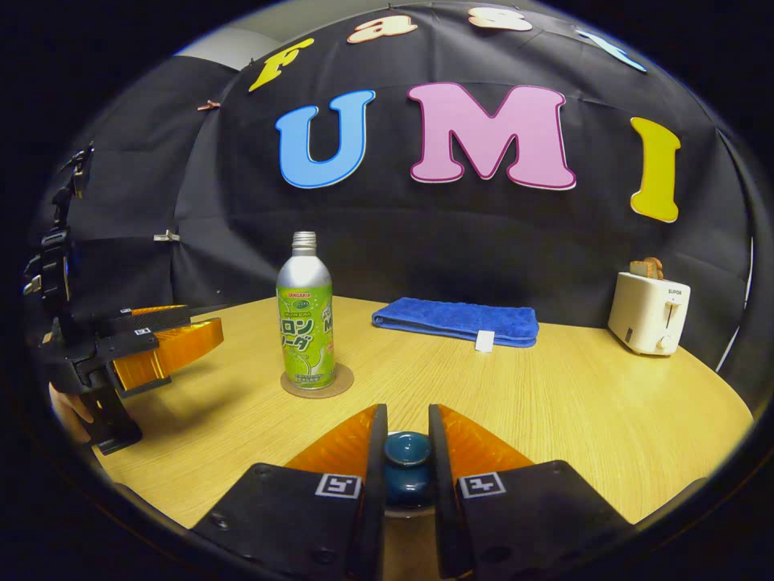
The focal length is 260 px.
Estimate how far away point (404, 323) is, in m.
0.470
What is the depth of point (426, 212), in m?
0.515
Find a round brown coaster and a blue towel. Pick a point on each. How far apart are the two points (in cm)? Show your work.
Round brown coaster: pixel (342, 374), depth ≈ 28.8 cm
Blue towel: pixel (453, 319), depth ≈ 47.0 cm
Difference across the image ≈ 17.2 cm
Depth difference = 47.0 - 28.8 = 18.2 cm
Total distance = √(difference across the image² + depth difference²) = √(17.2² + 18.2²) = 25.0 cm
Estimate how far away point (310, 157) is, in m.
0.536
